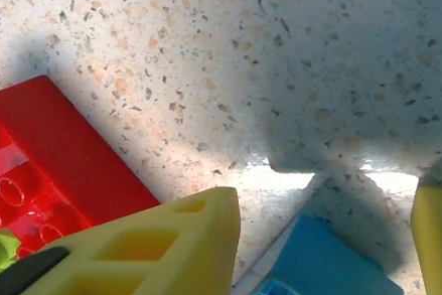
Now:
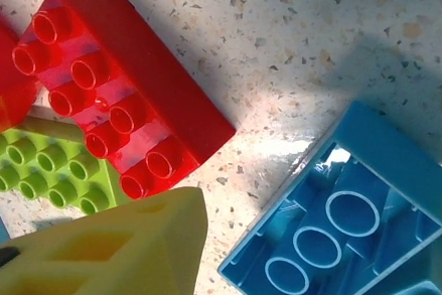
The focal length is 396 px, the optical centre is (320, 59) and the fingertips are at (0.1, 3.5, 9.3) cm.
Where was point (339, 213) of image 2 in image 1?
out of view
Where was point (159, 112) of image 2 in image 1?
[92, 222]
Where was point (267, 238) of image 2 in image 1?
out of view
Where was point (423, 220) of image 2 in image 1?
out of view
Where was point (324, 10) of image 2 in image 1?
[264, 121]
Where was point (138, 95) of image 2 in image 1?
[69, 207]
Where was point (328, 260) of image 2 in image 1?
out of view
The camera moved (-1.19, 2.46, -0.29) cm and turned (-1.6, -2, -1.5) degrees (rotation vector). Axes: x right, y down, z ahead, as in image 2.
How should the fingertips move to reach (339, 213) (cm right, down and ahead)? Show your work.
Match in image 1: out of view, so can't triangulate
Depth by eye ≈ 9.8 cm
Right of the camera = (x - centre x) × depth / focal length = (339 - 320) × 9.8 / 396 = 0.5 cm
Down from the camera = (y - centre y) × depth / focal length = (213 - 59) × 9.8 / 396 = 3.8 cm
From the fingertips = (right, down, depth) - fingertips = (0.5, 3.8, 9.8) - (0.1, 3.5, 9.3) = (0.4, 0.3, 0.5) cm
Between the fingers? yes
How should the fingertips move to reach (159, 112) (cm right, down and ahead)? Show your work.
Match in image 1: (92, 222)
Lens distortion: small
With the camera's turn undone = (92, 222) rotated by (1.6, 2, 1.5) degrees = (108, 201)
Disparity in y = 201 - 112 = 89 px
Pixels from centre = 201 - 59 = 142 px
Depth = (focal length × move down - pixels from centre × move ahead) / disparity = (396 × 2.46 - 142 × (-0.29)) / 89 = (974.16 - (-41.18)) / 89 = 1015.34 / 89 = 11.4 cm
Right of the camera = (x - centre x) × depth / focal length = (159 - 320) × 11.4 / 396 = -4.6 cm
Down from the camera = (y - centre y) × depth / focal length = (112 - 59) × 11.4 / 396 = 1.5 cm
From the fingertips = (right, down, depth) - fingertips = (-4.6, 1.5, 11.4) - (0.1, 3.5, 9.3) = (-4.7, -2.0, 2.1) cm
Between the fingers? no
